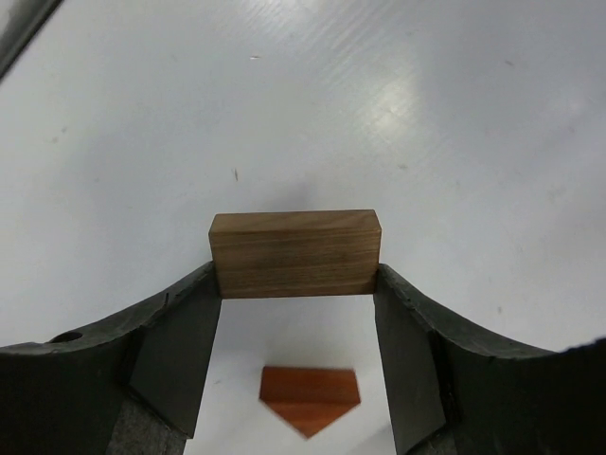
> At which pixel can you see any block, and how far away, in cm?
<295, 253>, 13.0cm
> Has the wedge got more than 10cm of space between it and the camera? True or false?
true
